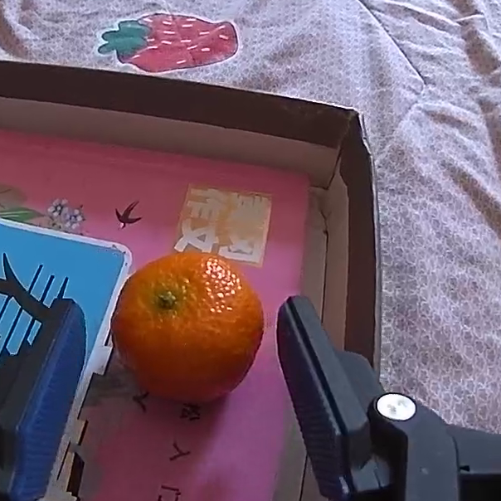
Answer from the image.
(1) What does the orange at (x=187, y=323) measure across in m? Just the number.
Solution: 0.037
(2) What's the range from the camera to the orange at (x=187, y=323) in m? Just the number.
Solution: 0.118
